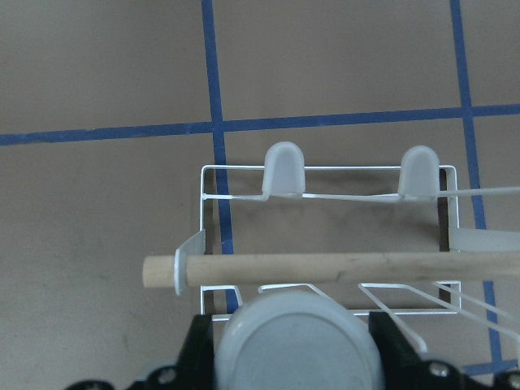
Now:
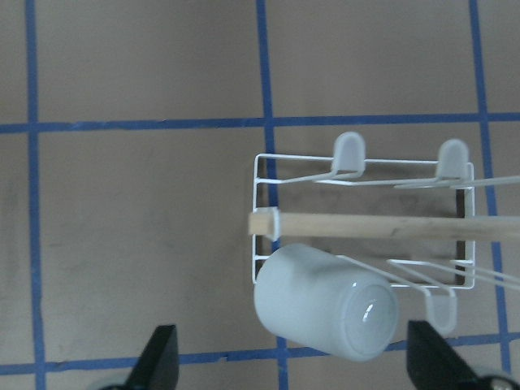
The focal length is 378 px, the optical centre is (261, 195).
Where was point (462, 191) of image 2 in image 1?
[445, 199]
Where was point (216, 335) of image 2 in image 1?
hidden
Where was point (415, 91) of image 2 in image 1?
[387, 85]
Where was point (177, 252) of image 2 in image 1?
[114, 283]
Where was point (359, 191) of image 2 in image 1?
[325, 203]
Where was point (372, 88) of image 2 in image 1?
[337, 83]
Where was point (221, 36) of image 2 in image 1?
[158, 28]
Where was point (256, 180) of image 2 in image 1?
[202, 197]
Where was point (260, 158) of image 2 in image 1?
[207, 170]
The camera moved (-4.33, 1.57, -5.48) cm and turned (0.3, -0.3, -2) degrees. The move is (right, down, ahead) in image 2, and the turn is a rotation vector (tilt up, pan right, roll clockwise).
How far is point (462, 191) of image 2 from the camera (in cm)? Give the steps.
Match in image 1: (445, 199)
Lens distortion: small
Without the rotation = (445, 199) rotated by (-0.3, 0.3, 2) degrees = (447, 207)
Disparity in y = 207 - 191 = 16 px
Pixels from centre = 207 - 195 = 12 px
Depth = (focal length × move down - pixels from centre × move ahead) / disparity = (378 × 1.57 - 12 × (-5.48)) / 16 = (593.46 - (-65.76)) / 16 = 659.22 / 16 = 41.2 cm
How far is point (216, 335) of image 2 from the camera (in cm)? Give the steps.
Match in image 1: hidden, so can't triangulate
Estimated depth ≈ 38.1 cm
